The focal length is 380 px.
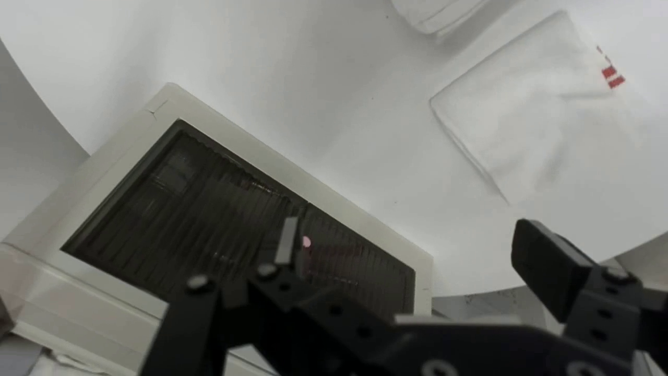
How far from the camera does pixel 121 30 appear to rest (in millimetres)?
451

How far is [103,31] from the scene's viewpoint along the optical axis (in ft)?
1.502

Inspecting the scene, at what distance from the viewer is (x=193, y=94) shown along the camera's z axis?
49.1 cm

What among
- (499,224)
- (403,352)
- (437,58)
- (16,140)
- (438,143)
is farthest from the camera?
(16,140)

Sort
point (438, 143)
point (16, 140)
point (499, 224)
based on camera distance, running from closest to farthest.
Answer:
point (438, 143)
point (499, 224)
point (16, 140)

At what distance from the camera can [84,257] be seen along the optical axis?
0.324 m

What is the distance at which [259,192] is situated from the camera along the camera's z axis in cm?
47.5

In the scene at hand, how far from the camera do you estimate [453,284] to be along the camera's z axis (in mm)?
630

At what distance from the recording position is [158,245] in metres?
0.367

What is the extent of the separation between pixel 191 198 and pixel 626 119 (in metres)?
0.452

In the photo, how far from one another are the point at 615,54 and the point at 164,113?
46.6 cm

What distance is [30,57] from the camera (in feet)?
1.682

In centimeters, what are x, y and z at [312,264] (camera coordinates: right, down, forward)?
(-2.7, 9.1, 46.2)

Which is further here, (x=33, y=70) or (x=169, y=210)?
(x=33, y=70)

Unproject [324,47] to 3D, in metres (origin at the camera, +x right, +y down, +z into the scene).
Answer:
(-0.011, -0.150, 0.406)

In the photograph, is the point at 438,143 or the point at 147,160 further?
the point at 438,143

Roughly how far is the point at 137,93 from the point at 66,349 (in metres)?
0.339

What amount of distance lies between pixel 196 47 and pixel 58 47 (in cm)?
20.0

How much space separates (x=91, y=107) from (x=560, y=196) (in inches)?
25.19

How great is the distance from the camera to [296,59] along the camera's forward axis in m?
0.424

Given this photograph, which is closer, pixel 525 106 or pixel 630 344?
pixel 630 344

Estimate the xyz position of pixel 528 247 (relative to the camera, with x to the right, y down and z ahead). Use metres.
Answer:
(0.074, 0.022, 0.146)

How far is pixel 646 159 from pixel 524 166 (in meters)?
0.118
